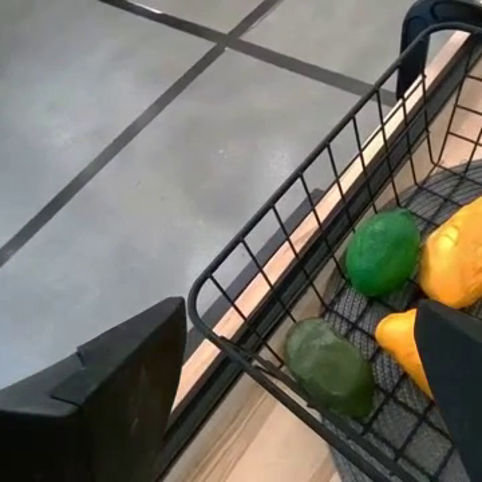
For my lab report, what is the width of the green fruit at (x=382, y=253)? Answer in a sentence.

I'd estimate 5.6 cm.

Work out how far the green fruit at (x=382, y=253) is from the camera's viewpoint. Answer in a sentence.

The green fruit at (x=382, y=253) sits about 31.6 cm away.

